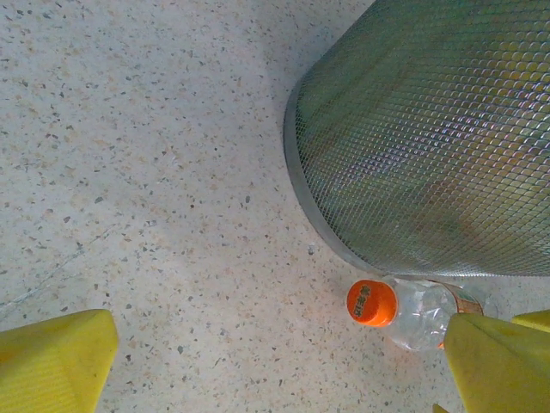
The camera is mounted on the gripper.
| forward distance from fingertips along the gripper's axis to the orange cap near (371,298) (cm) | 10.5 |
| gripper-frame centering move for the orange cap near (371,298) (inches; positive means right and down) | 2.4, 3.3 |
